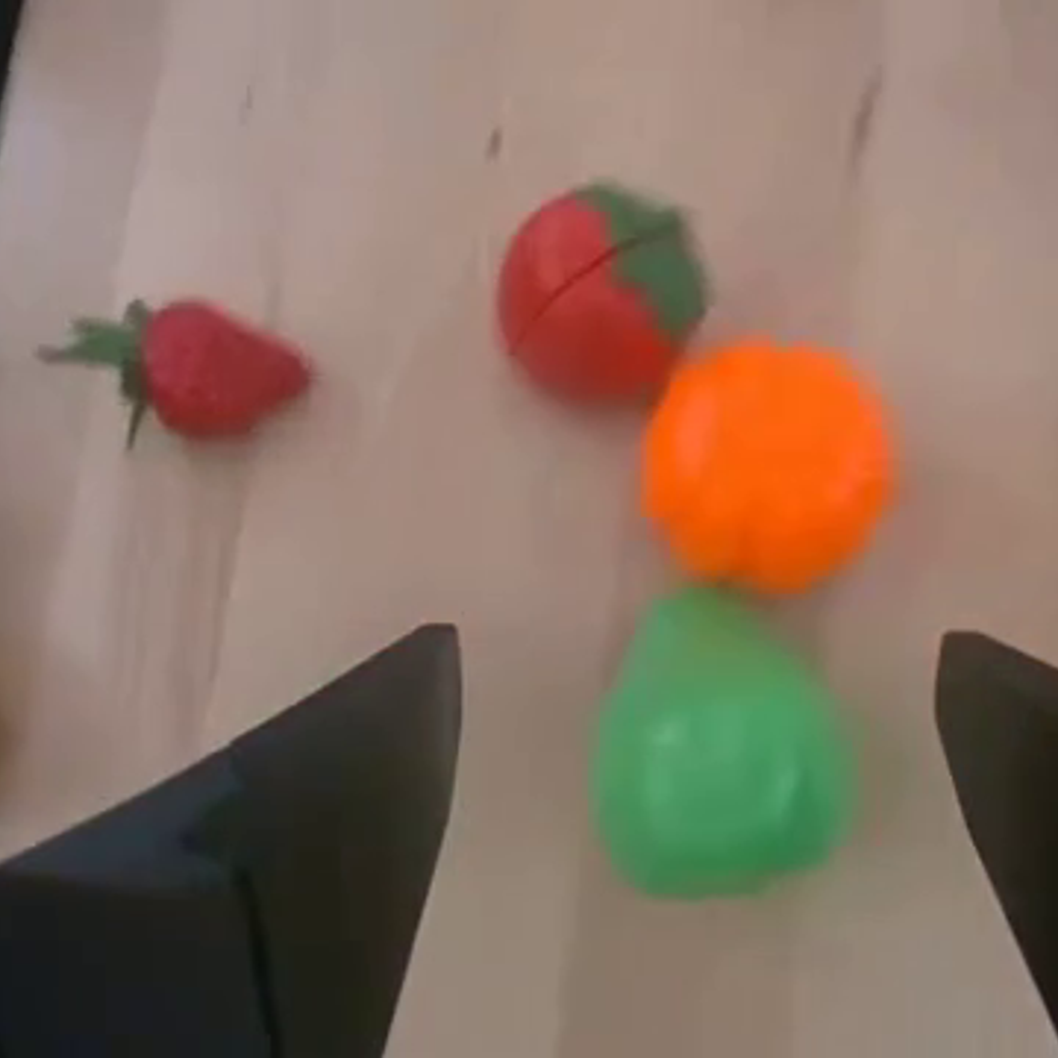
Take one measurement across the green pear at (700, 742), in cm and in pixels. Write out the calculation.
Physical size ≈ 4.6 cm
Opposite edges: (598, 742), (844, 742)
Size in pixels = 844 - 598 = 246 px
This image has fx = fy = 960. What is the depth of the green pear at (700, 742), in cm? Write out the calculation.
Depth = focal length * physical size / size in pixels = 960 * 4.6 / 246 = 18.0 cm
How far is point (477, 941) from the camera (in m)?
0.21
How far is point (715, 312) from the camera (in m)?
0.23
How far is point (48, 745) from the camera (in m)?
0.23
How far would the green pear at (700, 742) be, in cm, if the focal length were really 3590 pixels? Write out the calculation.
Depth = focal length * physical size / size in pixels = 3590 * 4.6 / 246 = 67.1 cm
